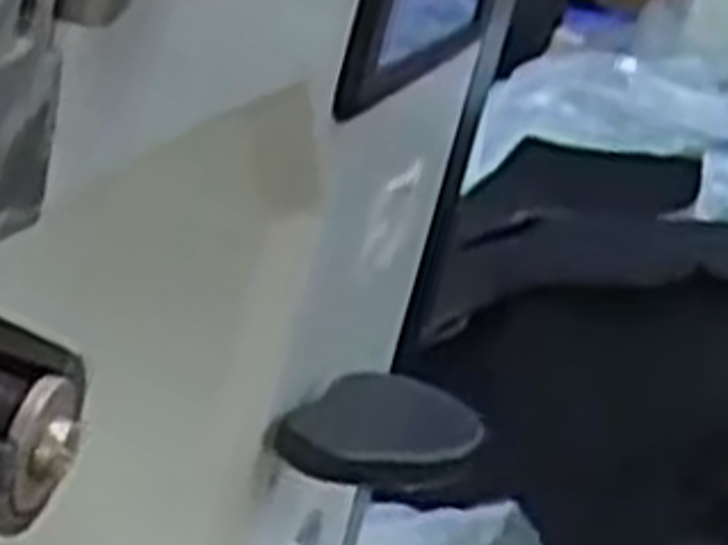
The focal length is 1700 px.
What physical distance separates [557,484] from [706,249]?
138 millimetres

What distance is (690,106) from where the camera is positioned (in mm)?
1001

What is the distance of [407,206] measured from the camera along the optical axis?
0.480m

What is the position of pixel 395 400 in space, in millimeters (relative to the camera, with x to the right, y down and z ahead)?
(8, 33, 435)

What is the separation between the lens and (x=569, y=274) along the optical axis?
29.78 inches

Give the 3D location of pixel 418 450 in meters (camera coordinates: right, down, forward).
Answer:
(0.013, 0.042, 0.406)

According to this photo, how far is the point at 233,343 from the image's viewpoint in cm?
39.9

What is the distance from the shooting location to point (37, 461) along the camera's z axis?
0.499ft

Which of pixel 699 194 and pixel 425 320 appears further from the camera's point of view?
pixel 699 194

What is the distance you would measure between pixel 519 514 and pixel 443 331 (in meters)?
0.085

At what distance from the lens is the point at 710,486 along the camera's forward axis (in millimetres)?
729

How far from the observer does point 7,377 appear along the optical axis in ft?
0.507

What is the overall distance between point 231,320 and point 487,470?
339 millimetres

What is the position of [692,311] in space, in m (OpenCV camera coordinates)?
(0.143, 0.017, 0.746)

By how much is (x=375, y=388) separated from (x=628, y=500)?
0.317 metres

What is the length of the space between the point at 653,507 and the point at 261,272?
1.251 ft

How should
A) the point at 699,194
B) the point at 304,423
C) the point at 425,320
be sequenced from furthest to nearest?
the point at 699,194, the point at 425,320, the point at 304,423

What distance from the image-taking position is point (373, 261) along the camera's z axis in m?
0.461

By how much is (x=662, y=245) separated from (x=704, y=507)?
0.410ft

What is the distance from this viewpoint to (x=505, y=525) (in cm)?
71.0

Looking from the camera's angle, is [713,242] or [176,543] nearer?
[176,543]

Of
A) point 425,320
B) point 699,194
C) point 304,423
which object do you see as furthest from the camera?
point 699,194

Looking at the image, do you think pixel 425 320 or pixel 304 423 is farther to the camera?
pixel 425 320
